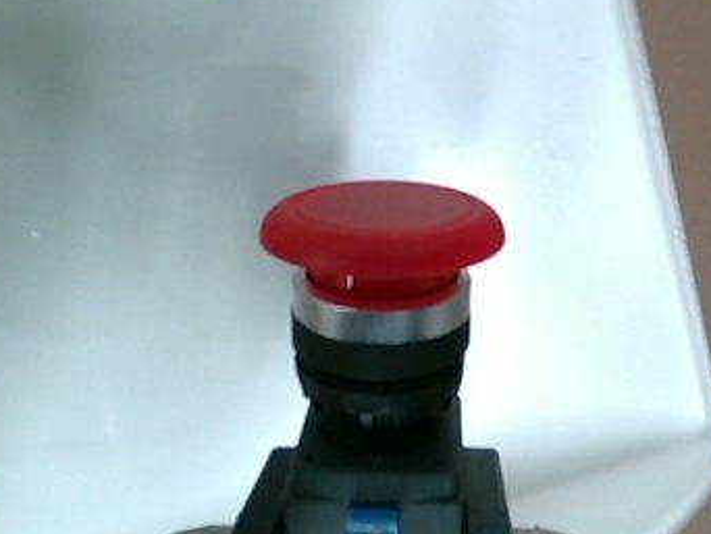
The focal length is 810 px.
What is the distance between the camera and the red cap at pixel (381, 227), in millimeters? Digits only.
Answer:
130
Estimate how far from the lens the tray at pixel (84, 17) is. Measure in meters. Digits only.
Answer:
0.247
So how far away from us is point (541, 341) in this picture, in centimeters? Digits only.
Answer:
27.1
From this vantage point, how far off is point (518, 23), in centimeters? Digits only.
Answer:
25.2
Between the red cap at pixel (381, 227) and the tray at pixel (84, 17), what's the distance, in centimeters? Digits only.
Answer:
16.1
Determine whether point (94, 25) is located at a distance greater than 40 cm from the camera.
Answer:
no
